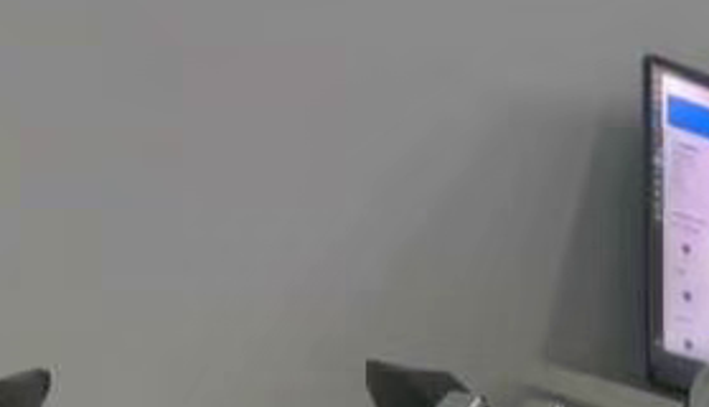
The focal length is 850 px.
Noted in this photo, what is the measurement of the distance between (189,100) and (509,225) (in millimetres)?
282

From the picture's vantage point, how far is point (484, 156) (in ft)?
2.33

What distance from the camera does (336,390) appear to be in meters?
0.66

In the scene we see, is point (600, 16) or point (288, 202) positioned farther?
point (600, 16)

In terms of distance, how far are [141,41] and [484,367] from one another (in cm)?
37.4

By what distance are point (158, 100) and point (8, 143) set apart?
0.11 meters

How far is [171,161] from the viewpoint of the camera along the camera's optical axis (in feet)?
1.99

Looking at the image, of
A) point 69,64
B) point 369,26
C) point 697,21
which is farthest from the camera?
point 697,21

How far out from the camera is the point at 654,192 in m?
0.68

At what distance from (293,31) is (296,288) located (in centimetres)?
19.5

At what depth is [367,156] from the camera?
2.193ft

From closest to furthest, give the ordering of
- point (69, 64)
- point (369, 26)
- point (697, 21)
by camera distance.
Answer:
point (69, 64)
point (369, 26)
point (697, 21)

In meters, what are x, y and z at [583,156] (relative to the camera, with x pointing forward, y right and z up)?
(0.747, 0.184, 0.039)

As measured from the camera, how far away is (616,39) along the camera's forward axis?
2.498ft

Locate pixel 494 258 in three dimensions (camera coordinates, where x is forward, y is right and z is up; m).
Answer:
(0.713, 0.108, -0.044)

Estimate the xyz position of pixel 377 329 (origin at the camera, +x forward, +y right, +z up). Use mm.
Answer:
(672, 15, -98)

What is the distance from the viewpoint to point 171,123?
60.5cm

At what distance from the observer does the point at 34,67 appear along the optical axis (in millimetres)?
563

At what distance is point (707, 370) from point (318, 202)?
0.28m

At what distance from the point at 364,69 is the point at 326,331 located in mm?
204

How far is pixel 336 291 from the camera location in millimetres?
659

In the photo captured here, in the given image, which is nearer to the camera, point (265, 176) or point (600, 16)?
point (265, 176)

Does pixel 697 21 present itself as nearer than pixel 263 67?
No
